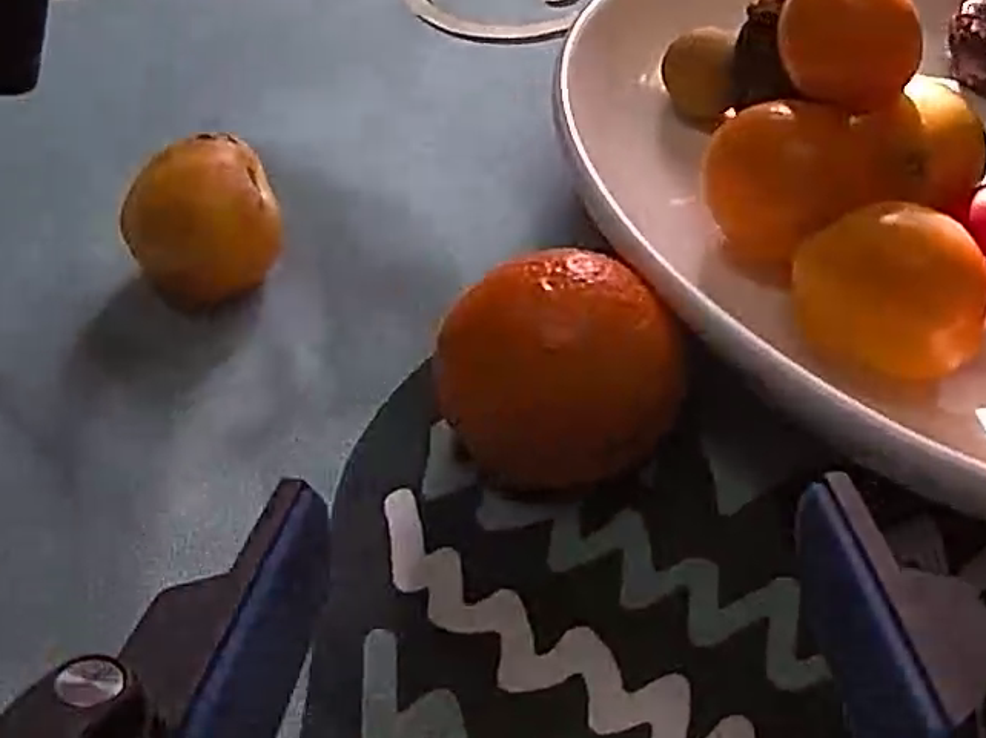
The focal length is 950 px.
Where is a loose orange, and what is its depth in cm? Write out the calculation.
Pixel: (561, 369)
Edge pixels: (435, 382), (684, 357)
Size in the image = √((684 - 435)² + (382 - 357)²) = 250 px
True size ≈ 4.5 cm
Distance = focal length · true size / size in the image = 950 · 4.5 / 250 = 17.1 cm
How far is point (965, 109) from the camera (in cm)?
22.0
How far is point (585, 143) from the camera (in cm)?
20.5
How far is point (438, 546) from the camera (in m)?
0.169
